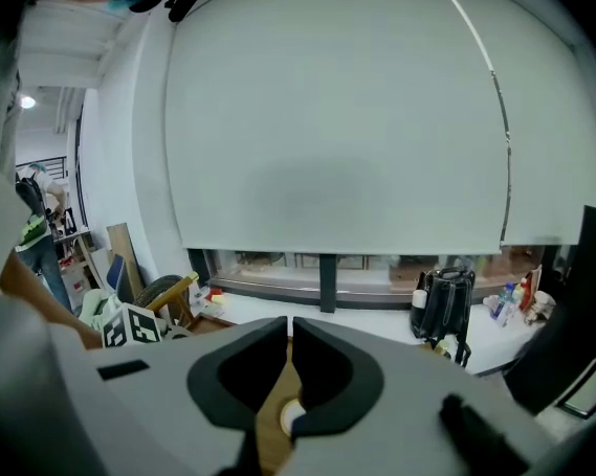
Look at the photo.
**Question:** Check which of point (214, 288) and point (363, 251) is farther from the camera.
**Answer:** Point (214, 288), I'd say.

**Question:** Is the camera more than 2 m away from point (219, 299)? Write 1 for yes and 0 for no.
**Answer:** 0

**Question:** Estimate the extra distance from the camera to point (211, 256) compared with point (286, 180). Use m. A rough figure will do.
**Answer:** By about 0.54 m.

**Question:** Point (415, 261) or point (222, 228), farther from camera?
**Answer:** Point (415, 261).

